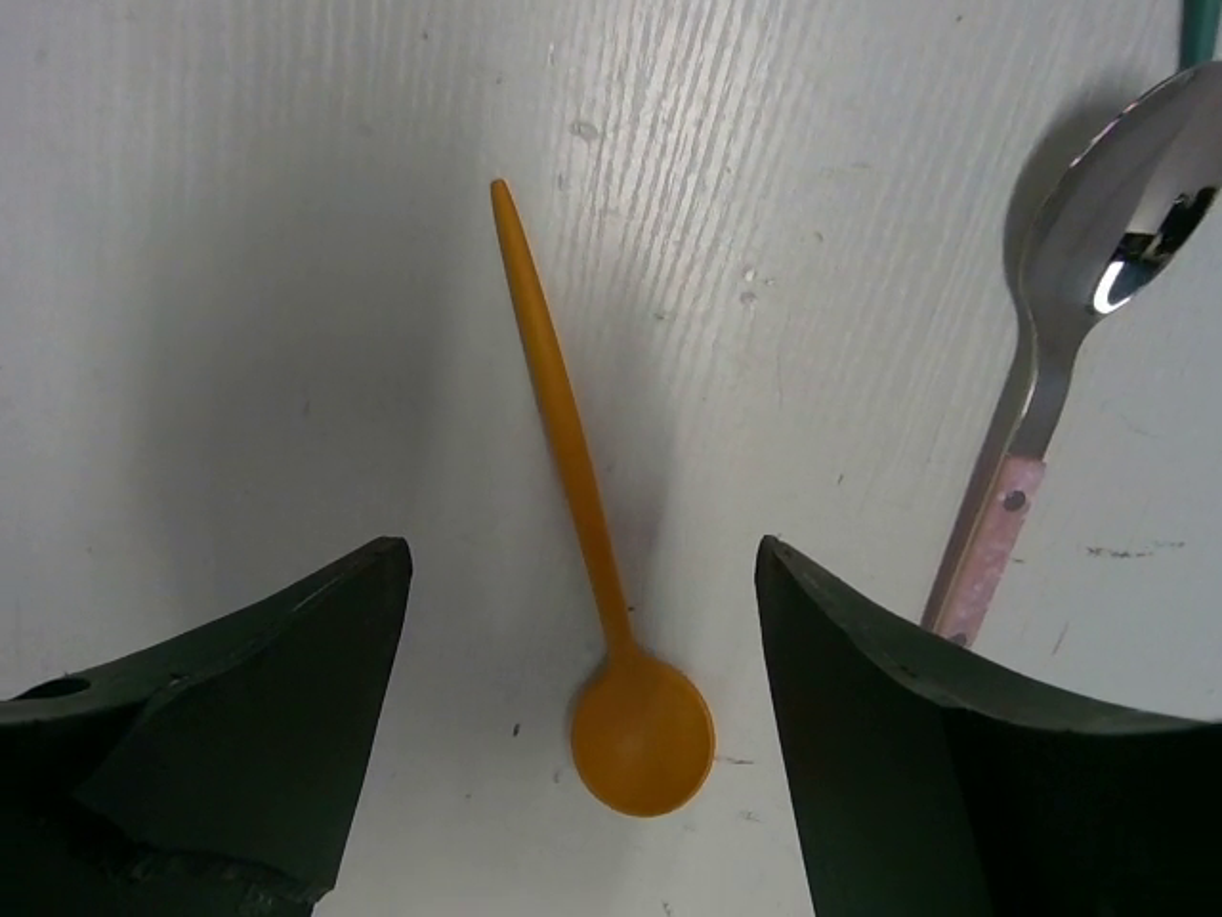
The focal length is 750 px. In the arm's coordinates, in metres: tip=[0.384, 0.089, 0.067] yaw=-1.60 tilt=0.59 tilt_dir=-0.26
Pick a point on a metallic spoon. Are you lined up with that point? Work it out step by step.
Metallic spoon: at (1135, 195)
Spot straight below the gripper: (559, 474)
Error right in the picture: about 0.138 m
Error up in the picture: about 0.071 m
Picture right, in the arm's axes = (cos(yaw), sin(yaw)) = (cos(-1.60), sin(-1.60)) = (-0.029, -1.000)
Picture up, in the arm's axes = (-sin(yaw), cos(yaw)) = (1.000, -0.029)
Move = error right * picture right + error up * picture up = 0.138 * (-0.029, -1.000) + 0.071 * (1.000, -0.029) = (0.067, -0.140) m
New position = tip + move = (0.384, 0.089) + (0.067, -0.140) = (0.451, -0.051) m
Distance to move = sqrt(0.067^2 + (-0.140)^2) = 0.155 m
Lined up (within 0.02 m)? 0.155 >= 0.02, so no
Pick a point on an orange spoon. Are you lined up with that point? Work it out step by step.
Orange spoon: at (642, 721)
Spot straight below the gripper: (559, 474)
Error right in the picture: about 0.022 m
Error up in the picture: about -0.072 m
Picture right, in the arm's axes = (cos(yaw), sin(yaw)) = (cos(-1.60), sin(-1.60)) = (-0.029, -1.000)
Picture up, in the arm's axes = (-sin(yaw), cos(yaw)) = (1.000, -0.029)
Move = error right * picture right + error up * picture up = 0.022 * (-0.029, -1.000) + (-0.072) * (1.000, -0.029) = (-0.073, -0.020) m
New position = tip + move = (0.384, 0.089) + (-0.073, -0.020) = (0.311, 0.069) m
Distance to move = sqrt((-0.073)^2 + (-0.020)^2) = 0.076 m
Lined up (within 0.02 m)? 0.076 >= 0.02, so no
